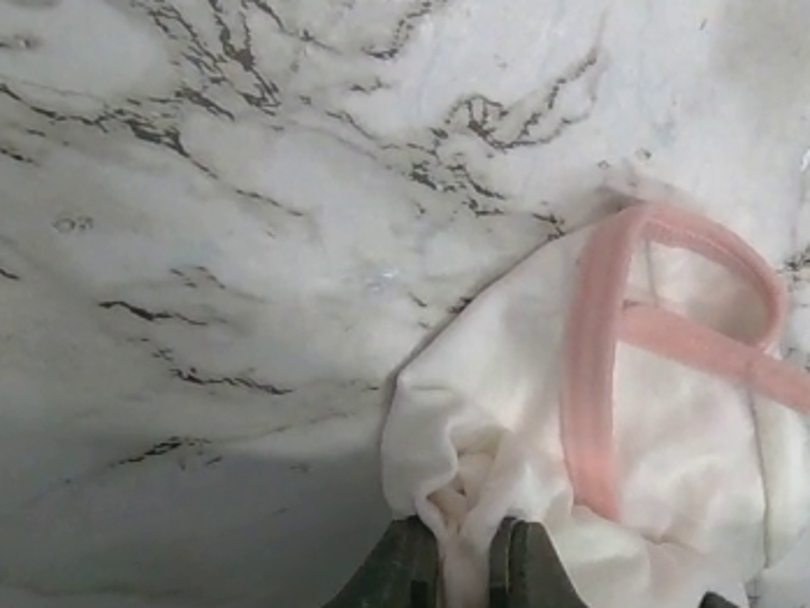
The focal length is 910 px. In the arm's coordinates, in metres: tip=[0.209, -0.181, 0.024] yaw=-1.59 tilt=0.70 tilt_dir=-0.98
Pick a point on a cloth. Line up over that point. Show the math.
Cloth: at (609, 397)
Where the gripper would land: (470, 541)
Error right in the image ≈ 0.034 m
Error up in the image ≈ 0.015 m
Image right, in the arm's axes = (cos(yaw), sin(yaw)) = (cos(-1.59), sin(-1.59)) = (-0.019, -1.000)
Image up, in the arm's axes = (-sin(yaw), cos(yaw)) = (1.000, -0.019)
Move = error right · image right + error up · image up = 0.034 · (-0.019, -1.000) + 0.015 · (1.000, -0.019) = (0.014, -0.034) m
Target = tip + move = (0.209, -0.181) + (0.014, -0.034) = (0.223, -0.215) m
Distance to move = √(0.014² + (-0.034)²) = 0.037 m
Already lined up (within 0.02 m)? 0.037 ≥ 0.02, so no
